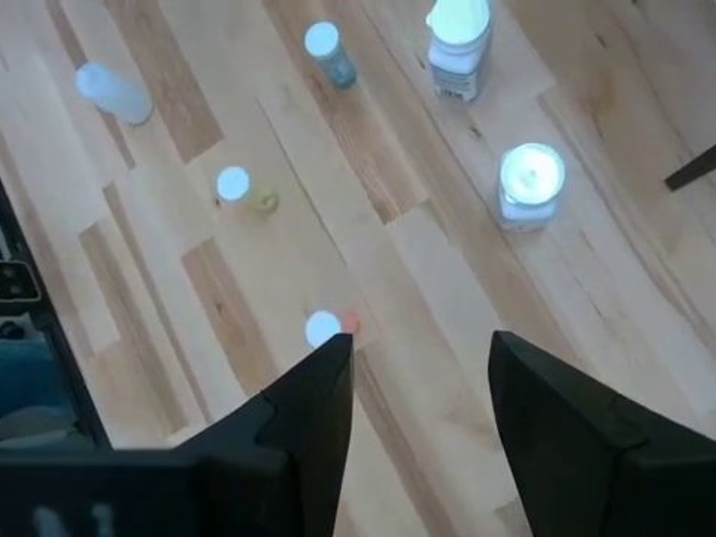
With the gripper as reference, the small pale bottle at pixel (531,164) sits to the right.
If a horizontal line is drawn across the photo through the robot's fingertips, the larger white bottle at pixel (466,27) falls above it.
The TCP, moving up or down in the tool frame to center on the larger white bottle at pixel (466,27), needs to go 3.8 inches up.
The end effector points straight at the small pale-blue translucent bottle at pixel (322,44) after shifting 2.1 inches left and 3.5 inches up.
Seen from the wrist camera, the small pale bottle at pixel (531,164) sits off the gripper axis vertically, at 0.5 inches up.
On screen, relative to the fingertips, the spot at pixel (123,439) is lower.
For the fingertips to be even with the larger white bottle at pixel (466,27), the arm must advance 10.0 inches.
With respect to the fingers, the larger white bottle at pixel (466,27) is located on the right.
